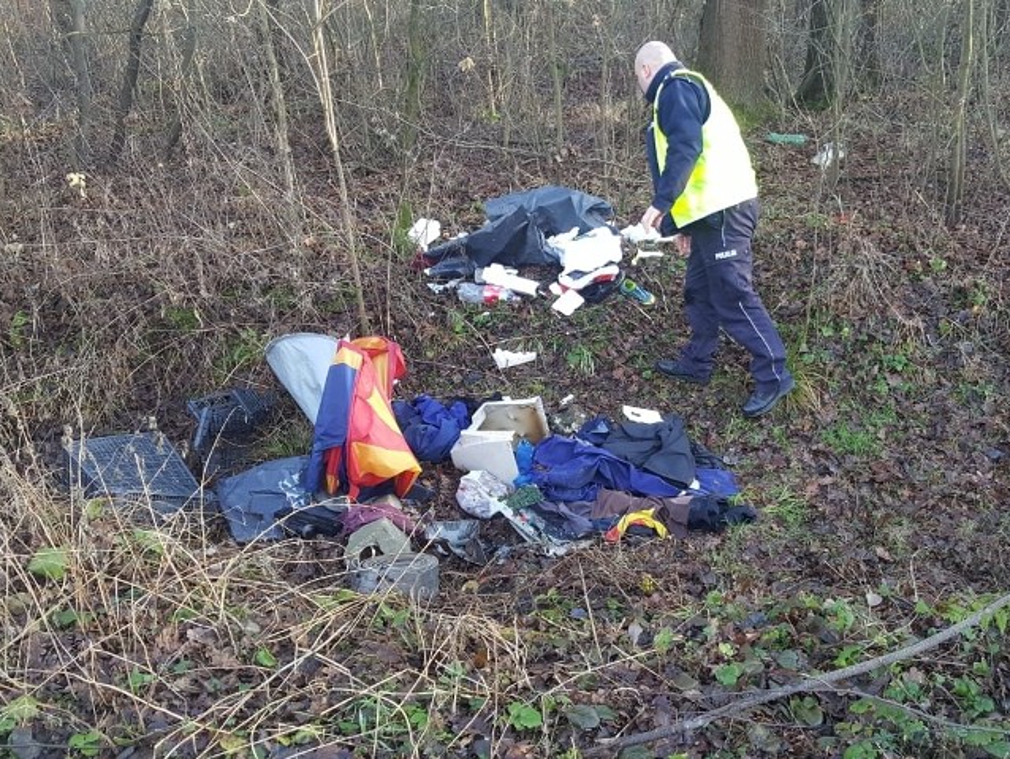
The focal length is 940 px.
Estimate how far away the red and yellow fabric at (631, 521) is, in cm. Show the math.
Edge pixels: (603, 535), (667, 529)
Real size ≈ 31.8 cm
Apparent size = √((667 − 603)² + (535 − 529)²) = 64 px
Distance = focal length × real size ÷ apparent size = 940 × 31.8 ÷ 64 = 467.1 cm
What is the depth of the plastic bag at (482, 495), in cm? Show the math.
Edge pixels: (455, 493), (508, 493)
Real size ≈ 27.3 cm
Apparent size = 508 − 455 = 53 px
Distance = focal length × real size ÷ apparent size = 940 × 27.3 ÷ 53 = 484.2 cm
